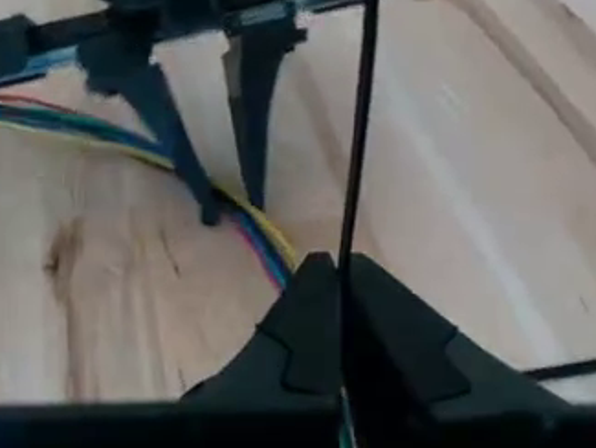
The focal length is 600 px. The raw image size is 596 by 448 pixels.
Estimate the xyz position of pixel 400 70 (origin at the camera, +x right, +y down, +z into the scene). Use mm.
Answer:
(55, -82, 315)

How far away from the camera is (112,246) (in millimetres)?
253

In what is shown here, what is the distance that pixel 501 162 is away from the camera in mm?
275

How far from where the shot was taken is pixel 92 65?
0.217m

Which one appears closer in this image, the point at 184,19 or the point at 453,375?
the point at 453,375

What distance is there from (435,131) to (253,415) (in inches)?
10.53

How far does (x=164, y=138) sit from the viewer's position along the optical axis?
0.240 metres

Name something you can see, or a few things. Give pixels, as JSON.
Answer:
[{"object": "coloured wires", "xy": [266, 235]}, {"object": "thin black ziptie strip", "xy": [367, 56]}]

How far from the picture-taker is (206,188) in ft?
0.829

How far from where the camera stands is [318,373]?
2.56 inches

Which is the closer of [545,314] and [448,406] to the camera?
[448,406]

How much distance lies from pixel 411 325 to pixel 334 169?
0.664ft

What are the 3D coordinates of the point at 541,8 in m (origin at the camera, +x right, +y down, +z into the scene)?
(0.145, -0.128, 0.344)

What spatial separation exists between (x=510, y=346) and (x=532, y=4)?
22.4 cm

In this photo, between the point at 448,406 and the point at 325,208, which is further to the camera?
the point at 325,208

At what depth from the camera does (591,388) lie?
8.40 inches

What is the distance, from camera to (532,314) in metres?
0.230

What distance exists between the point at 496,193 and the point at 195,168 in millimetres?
132
